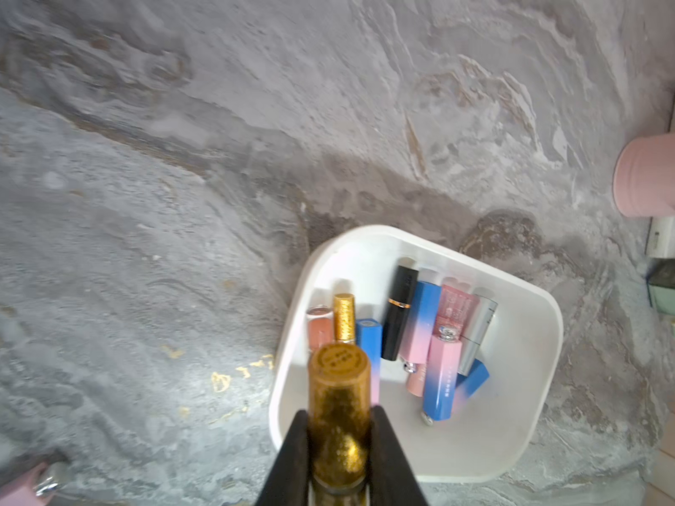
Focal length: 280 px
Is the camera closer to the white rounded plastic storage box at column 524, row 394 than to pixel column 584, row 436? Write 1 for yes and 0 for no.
1
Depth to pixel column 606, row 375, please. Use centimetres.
38.6 cm
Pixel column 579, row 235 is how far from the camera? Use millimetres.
333 mm
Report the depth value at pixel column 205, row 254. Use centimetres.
21.0 cm
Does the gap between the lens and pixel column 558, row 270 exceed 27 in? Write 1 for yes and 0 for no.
0
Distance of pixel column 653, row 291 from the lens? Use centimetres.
38.1 cm
